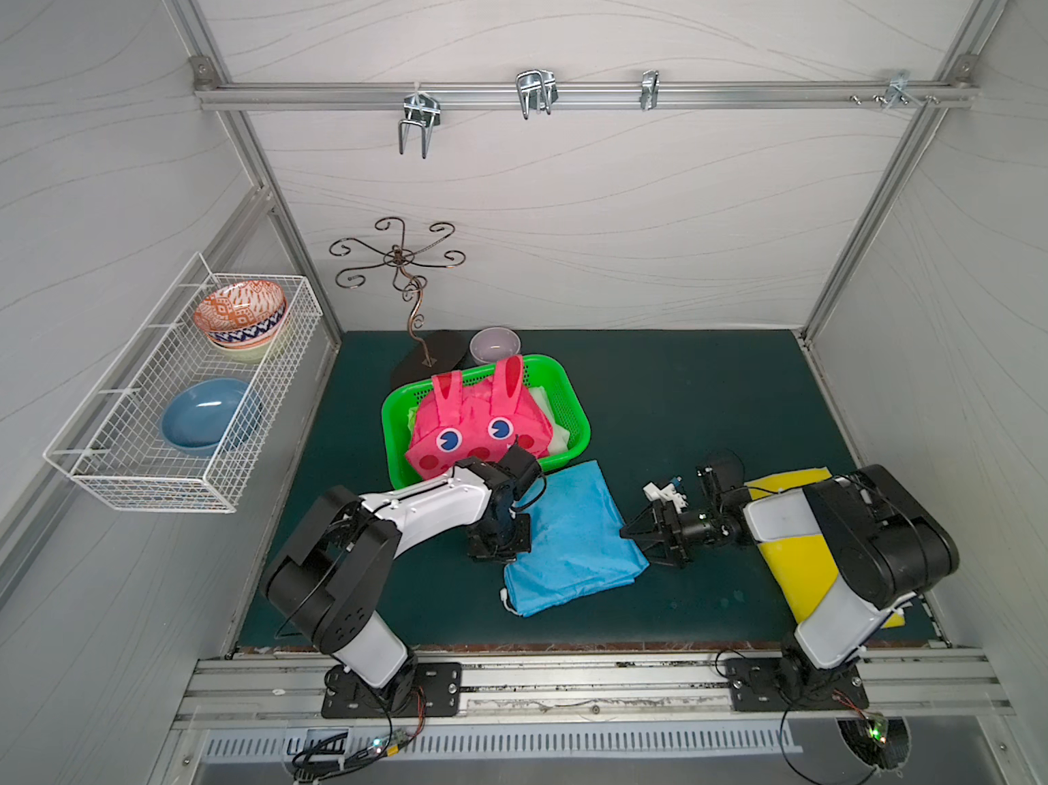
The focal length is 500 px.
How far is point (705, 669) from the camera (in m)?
0.790
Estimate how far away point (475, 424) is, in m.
0.985
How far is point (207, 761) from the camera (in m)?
0.701
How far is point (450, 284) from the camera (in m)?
1.166
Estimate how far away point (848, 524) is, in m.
0.502
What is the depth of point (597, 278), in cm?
116.3
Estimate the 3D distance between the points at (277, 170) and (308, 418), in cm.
52.1
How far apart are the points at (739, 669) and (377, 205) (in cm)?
105.0
